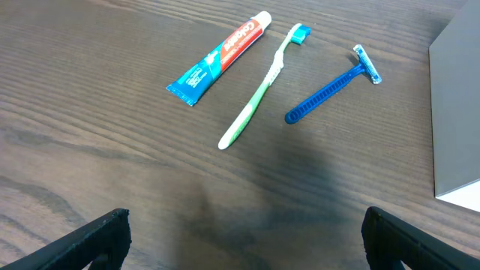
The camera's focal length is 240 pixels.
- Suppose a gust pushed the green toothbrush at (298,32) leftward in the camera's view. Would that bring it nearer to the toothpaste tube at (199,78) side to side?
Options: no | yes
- yes
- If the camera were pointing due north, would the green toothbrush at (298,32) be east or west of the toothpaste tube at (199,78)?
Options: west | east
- east
